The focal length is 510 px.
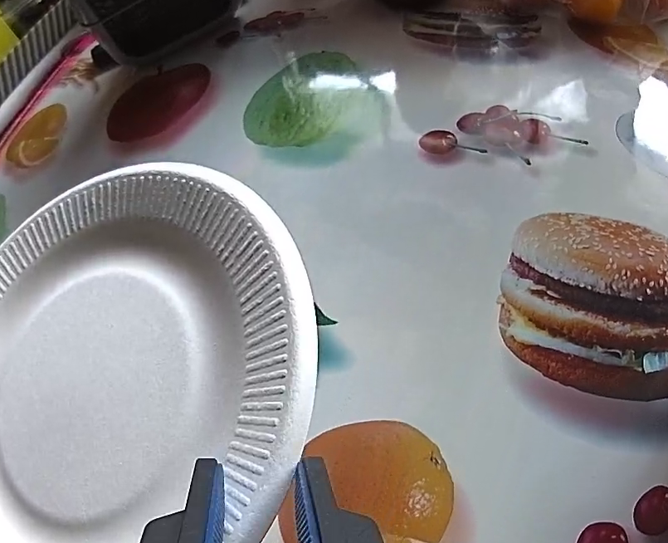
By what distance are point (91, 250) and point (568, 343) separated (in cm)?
18.8

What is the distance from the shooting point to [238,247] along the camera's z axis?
0.499 feet

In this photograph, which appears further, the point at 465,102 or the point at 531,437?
the point at 465,102

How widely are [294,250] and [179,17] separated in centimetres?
28.9

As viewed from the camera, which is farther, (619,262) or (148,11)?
(148,11)

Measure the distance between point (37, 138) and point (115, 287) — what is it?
0.930 ft

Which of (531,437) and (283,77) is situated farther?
(283,77)

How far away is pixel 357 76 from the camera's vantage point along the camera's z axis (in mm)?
299

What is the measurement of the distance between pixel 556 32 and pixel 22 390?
0.36 meters

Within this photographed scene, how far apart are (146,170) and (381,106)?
15.3 cm

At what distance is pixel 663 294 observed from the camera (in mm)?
188

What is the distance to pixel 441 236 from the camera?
226 millimetres

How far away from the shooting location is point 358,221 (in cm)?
24.0

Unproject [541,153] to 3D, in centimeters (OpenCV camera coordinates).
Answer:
(10.6, -6.1, 24.0)

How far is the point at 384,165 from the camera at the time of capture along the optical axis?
0.26 m

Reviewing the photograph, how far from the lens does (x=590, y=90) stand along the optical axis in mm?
257

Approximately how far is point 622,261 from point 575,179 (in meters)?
0.05

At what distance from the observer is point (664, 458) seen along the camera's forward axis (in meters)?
0.15

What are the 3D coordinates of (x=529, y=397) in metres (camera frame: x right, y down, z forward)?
(0.076, 0.045, 0.181)

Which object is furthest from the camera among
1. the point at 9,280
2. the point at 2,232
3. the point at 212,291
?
the point at 2,232

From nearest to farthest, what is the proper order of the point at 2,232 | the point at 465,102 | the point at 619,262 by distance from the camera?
the point at 619,262 < the point at 465,102 < the point at 2,232

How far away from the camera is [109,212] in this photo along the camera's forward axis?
17.6 cm

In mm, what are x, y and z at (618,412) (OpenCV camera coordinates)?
(111, 49, 169)
